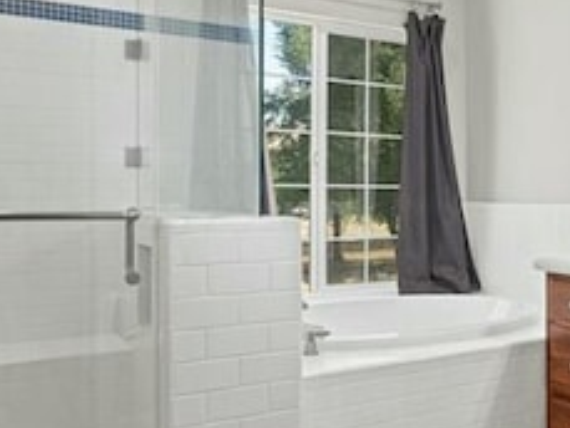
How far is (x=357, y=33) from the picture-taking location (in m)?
3.88

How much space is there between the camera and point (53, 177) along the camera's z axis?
7.66 feet

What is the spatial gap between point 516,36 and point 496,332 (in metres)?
1.62

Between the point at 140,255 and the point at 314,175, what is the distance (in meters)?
1.86

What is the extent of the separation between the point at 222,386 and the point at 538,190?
215 cm

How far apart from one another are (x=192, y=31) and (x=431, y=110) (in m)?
1.79

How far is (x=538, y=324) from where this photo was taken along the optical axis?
9.80 ft

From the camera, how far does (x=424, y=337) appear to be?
269 cm

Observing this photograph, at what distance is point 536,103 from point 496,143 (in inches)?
14.5

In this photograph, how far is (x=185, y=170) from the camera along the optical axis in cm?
220

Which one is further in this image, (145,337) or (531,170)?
(531,170)

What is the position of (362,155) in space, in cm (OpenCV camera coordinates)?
(41, -30, 391)

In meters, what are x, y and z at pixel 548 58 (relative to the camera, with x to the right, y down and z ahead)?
(1.25, -0.74, 3.41)

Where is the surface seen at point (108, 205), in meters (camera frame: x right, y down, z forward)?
(-0.44, -0.03, 2.19)

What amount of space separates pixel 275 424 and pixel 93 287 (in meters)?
0.60

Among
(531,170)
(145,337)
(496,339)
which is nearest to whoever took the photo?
(145,337)

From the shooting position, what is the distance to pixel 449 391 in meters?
2.55

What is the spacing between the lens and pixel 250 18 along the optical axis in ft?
7.14

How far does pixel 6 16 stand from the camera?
2.70 m

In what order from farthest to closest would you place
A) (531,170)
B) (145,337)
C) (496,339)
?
(531,170)
(496,339)
(145,337)

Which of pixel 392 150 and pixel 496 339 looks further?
pixel 392 150

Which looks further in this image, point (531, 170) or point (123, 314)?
point (531, 170)

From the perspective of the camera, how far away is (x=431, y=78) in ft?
12.7
